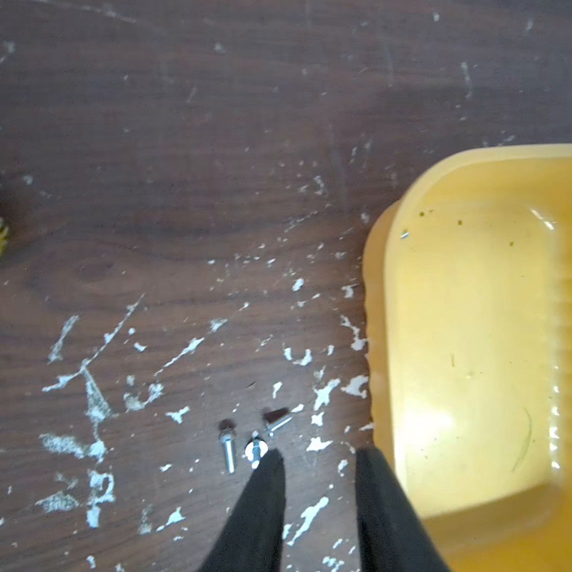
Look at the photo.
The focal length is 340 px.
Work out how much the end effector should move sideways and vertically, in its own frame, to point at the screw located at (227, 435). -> Left 5.0 cm and down 7.3 cm.
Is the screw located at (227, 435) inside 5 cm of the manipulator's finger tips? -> No.
